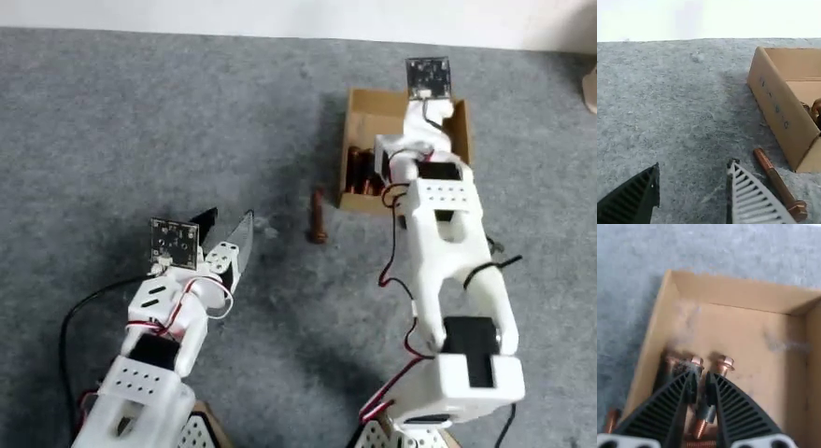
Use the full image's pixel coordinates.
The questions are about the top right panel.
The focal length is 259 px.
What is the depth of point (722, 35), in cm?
47.1
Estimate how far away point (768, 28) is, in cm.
47.8
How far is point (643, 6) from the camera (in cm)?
41.6
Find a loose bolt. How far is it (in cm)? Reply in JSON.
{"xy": [779, 182], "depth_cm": 22.4}
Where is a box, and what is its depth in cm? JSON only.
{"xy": [779, 113], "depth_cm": 27.0}
